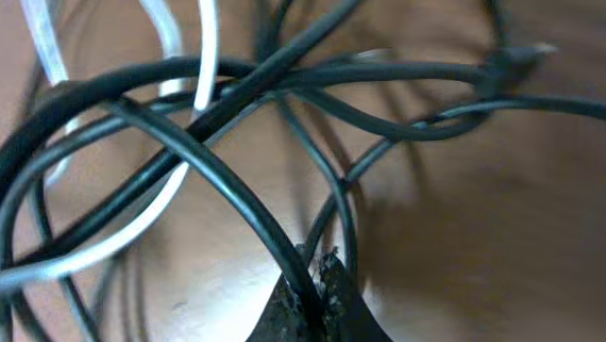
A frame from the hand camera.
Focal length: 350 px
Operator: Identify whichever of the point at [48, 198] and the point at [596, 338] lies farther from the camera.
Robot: point at [48, 198]
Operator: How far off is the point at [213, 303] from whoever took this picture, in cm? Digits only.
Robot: 14.1
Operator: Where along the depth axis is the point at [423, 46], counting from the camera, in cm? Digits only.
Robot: 13.4
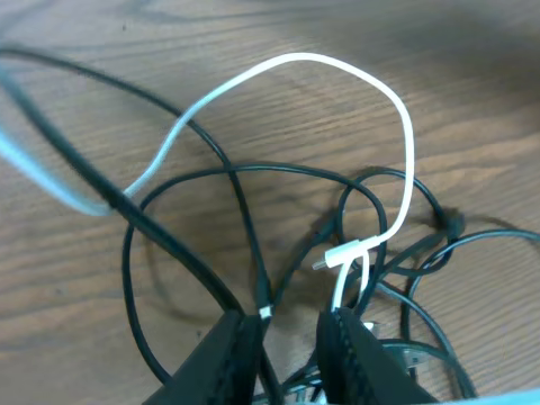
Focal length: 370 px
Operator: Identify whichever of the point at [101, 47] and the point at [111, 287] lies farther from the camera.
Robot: point at [101, 47]
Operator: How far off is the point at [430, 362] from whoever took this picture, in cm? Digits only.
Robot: 22.6
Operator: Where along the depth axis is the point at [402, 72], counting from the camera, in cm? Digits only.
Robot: 31.2
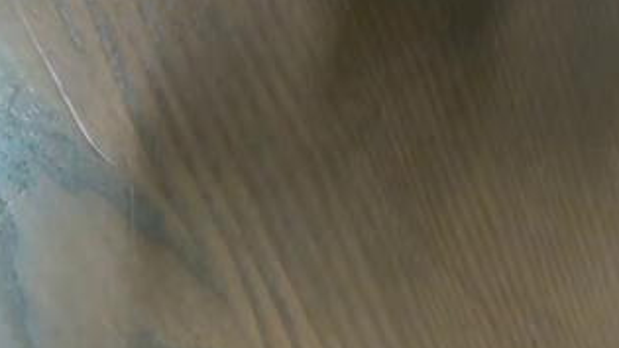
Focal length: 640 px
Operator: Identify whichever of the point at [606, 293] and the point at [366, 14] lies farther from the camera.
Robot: point at [606, 293]
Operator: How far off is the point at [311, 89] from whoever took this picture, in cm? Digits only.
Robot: 21.6
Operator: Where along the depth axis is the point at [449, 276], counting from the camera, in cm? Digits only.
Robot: 24.4
